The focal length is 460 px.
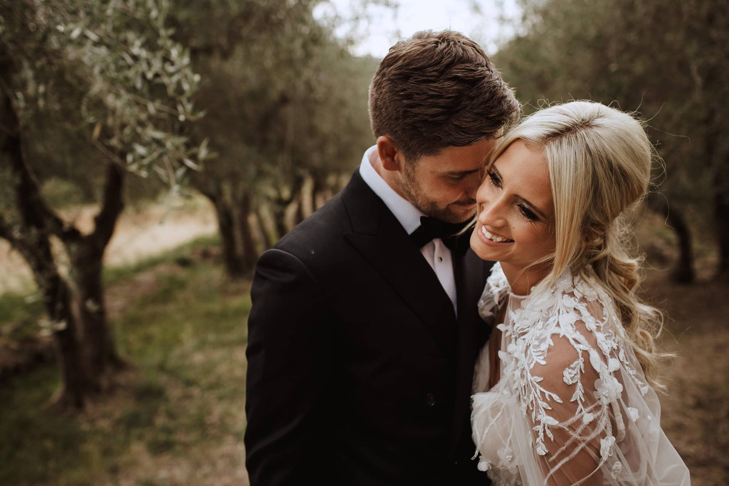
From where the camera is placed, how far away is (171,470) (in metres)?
5.65

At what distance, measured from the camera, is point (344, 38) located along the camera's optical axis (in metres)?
7.59

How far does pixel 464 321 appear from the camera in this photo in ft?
6.38

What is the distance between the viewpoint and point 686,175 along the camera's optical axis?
7.16m

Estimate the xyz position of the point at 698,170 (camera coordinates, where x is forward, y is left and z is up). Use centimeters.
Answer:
(730, -534, 116)

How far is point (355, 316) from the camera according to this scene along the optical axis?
180 cm

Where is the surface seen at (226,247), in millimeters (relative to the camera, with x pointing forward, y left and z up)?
(14062, 4241, -142)

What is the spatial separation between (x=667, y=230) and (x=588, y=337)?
488 inches

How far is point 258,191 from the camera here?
28.8ft

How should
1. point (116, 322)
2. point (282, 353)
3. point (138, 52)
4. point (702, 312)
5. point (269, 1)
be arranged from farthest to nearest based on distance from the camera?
1. point (116, 322)
2. point (702, 312)
3. point (269, 1)
4. point (138, 52)
5. point (282, 353)

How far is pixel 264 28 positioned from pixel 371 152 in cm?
496

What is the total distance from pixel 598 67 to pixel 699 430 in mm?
4716

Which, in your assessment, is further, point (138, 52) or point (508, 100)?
point (138, 52)

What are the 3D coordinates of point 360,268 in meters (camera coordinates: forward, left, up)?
(1.85, 0.02, -0.10)

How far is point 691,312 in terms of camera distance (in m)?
8.76

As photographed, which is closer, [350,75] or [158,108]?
[158,108]

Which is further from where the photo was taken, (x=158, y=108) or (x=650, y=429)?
(x=158, y=108)

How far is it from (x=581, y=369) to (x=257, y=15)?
6034mm

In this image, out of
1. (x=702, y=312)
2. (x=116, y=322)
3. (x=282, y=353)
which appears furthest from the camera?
(x=116, y=322)

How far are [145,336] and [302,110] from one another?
6.00 m

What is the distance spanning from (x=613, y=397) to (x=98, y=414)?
7.15 metres

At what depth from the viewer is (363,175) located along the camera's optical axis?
2053mm

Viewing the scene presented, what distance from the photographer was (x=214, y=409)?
6984 millimetres
